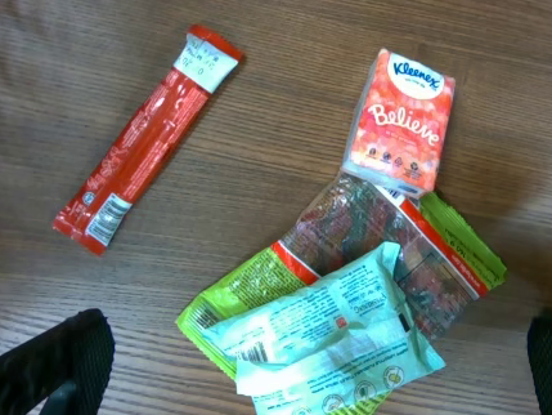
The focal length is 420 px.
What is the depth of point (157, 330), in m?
0.272
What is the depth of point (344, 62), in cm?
26.7
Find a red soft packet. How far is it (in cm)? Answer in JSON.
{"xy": [88, 219], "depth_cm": 25.2}
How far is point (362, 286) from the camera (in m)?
0.239
